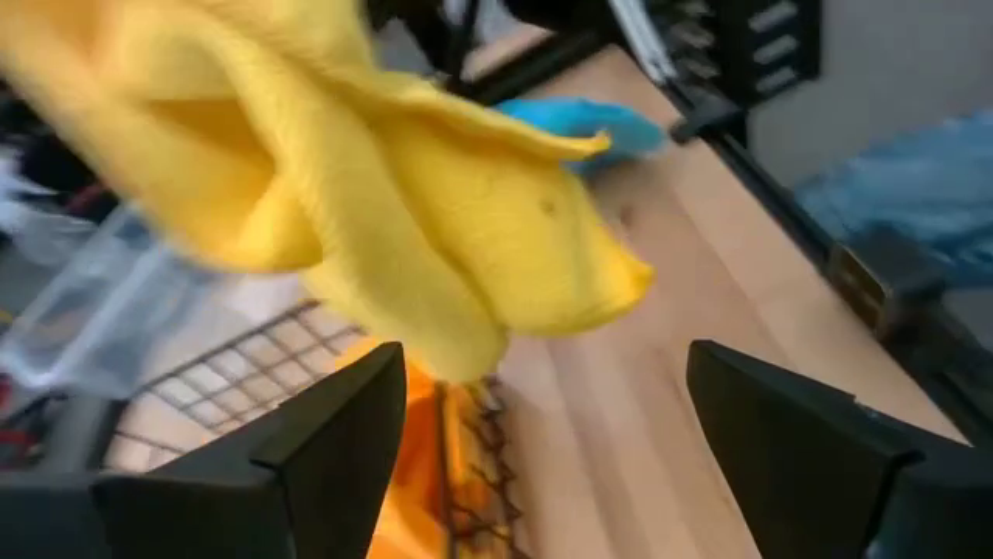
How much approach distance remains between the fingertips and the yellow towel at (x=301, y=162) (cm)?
1.1 centimetres
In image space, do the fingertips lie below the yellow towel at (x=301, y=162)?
Yes
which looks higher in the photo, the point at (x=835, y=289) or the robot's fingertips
The point at (x=835, y=289)
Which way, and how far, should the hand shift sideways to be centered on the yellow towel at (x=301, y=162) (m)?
Left by 0.052 metres
